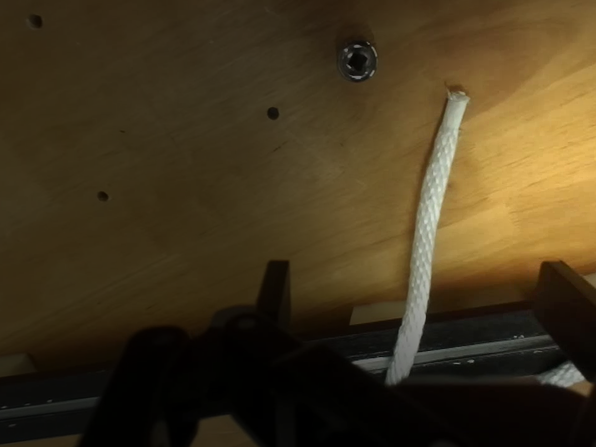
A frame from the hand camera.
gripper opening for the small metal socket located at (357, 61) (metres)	0.03
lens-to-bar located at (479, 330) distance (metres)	0.37
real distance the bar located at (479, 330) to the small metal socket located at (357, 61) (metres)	0.23
